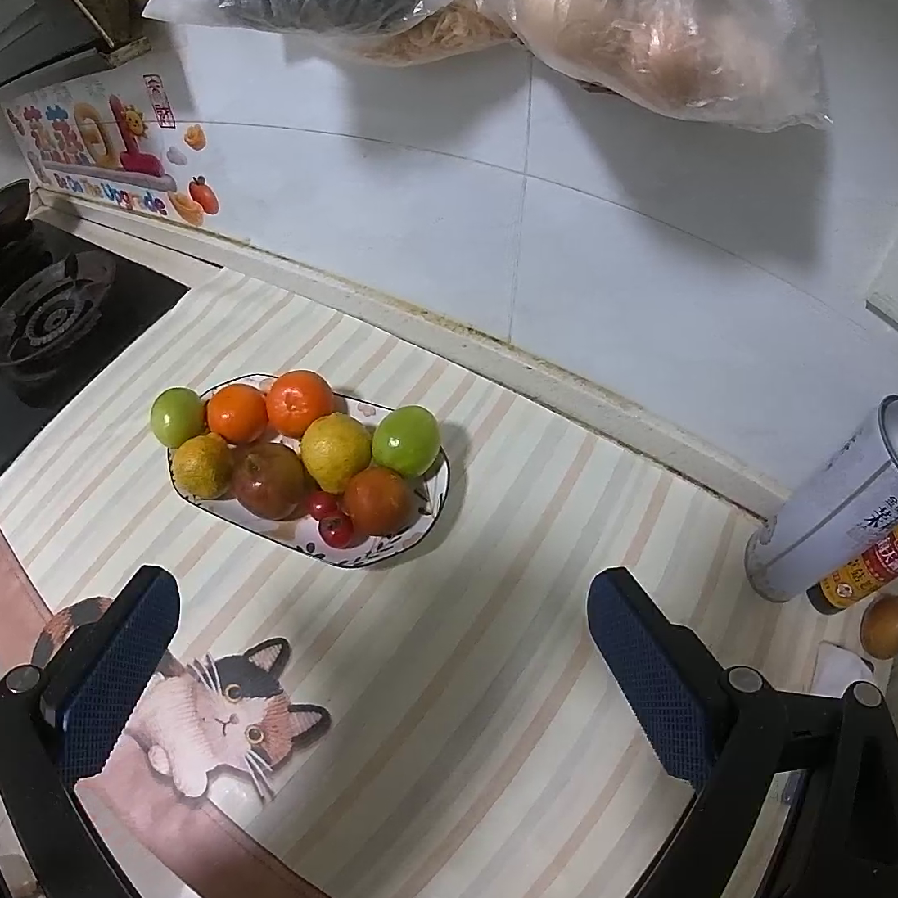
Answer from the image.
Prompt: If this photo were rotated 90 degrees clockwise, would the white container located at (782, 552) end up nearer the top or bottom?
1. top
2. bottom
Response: 2

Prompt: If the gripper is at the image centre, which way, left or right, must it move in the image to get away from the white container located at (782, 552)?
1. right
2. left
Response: 2

